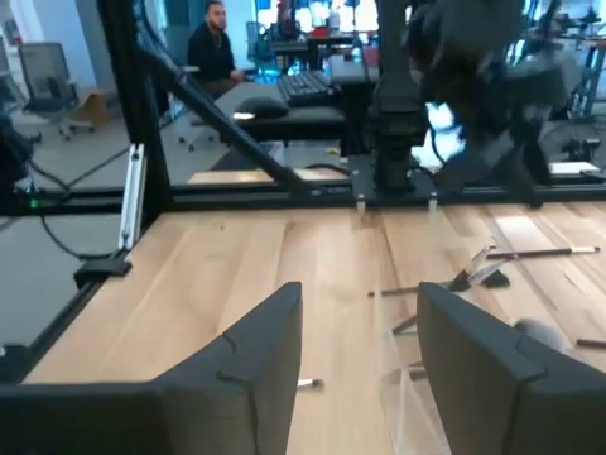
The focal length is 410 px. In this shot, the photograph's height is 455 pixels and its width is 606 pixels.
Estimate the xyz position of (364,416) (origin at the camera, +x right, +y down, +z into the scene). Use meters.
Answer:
(0.045, 0.138, 0.295)

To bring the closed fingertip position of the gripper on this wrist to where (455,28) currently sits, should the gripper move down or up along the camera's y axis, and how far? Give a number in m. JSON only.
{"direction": "up", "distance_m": 0.166}

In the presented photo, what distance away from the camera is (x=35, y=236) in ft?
8.137

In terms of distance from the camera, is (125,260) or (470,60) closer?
(470,60)

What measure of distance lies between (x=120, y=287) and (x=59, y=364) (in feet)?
0.377

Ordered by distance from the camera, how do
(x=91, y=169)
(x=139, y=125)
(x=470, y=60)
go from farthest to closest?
(x=91, y=169)
(x=139, y=125)
(x=470, y=60)

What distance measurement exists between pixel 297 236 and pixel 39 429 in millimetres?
512

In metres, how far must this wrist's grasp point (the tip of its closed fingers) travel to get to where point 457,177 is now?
0.278

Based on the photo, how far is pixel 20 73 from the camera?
4235 millimetres

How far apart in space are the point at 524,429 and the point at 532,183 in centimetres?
37.4

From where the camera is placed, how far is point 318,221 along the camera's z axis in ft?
1.917

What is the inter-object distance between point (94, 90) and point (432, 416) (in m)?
5.497

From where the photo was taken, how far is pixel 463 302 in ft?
0.291

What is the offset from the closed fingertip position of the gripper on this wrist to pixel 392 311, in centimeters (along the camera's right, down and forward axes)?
(7.2, 6.4, 29.1)

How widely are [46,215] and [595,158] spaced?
2.759 m

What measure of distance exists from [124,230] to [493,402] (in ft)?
1.828

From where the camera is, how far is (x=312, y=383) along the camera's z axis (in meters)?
0.325

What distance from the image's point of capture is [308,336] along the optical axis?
0.374 m

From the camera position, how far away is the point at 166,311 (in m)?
0.420

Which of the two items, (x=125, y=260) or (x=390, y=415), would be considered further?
(x=125, y=260)

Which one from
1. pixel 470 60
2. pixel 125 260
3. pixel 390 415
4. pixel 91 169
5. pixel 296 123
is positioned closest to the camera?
pixel 390 415

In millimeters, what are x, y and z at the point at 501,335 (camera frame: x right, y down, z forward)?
(37, 20, 73)

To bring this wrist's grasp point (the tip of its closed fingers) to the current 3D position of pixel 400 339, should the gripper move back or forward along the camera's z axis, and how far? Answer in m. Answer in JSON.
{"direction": "forward", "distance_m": 0.254}

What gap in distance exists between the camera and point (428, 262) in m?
0.473

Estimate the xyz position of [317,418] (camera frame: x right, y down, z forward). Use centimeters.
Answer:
(1.1, 13.9, 29.6)

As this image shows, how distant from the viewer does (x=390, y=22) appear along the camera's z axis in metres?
0.533

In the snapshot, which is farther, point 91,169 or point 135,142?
point 91,169
